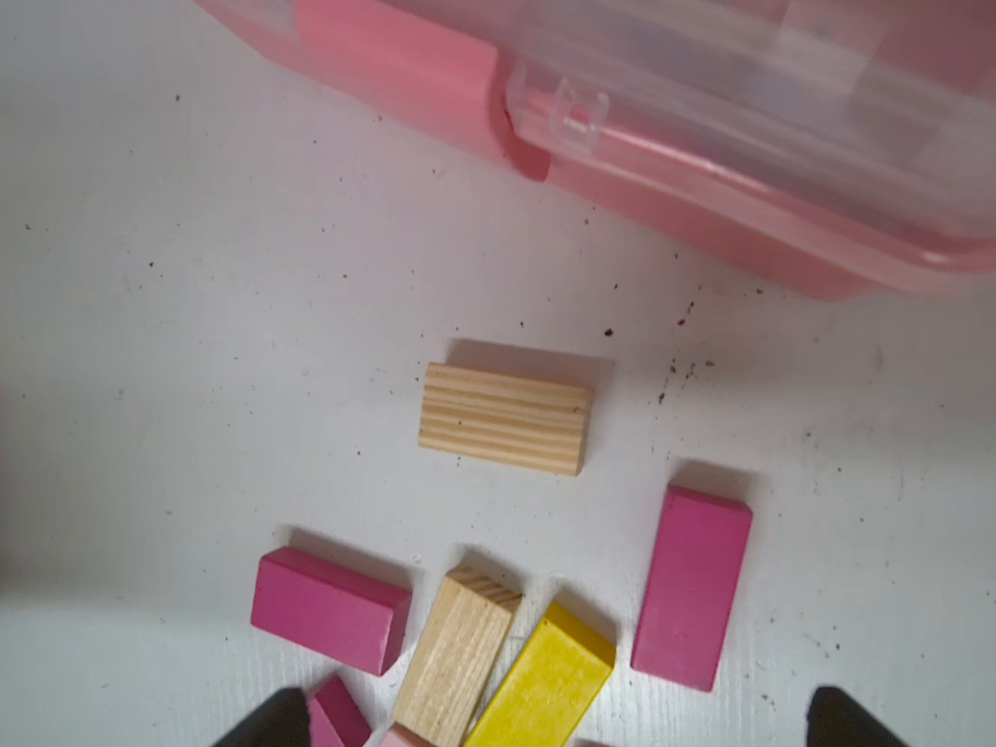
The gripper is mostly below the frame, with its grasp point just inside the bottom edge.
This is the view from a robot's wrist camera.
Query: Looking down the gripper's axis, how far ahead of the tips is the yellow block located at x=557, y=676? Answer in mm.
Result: Around 65 mm to go.
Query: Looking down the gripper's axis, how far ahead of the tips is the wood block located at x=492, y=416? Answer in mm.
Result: Around 101 mm to go.
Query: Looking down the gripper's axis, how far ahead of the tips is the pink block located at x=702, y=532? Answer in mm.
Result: Around 76 mm to go.
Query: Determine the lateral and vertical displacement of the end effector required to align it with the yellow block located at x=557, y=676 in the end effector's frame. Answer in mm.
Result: The gripper should go 2 mm to the right and 66 mm down.
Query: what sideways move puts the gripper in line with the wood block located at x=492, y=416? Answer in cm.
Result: Around 2.1 cm to the left.
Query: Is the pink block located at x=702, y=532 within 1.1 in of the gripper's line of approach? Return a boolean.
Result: false
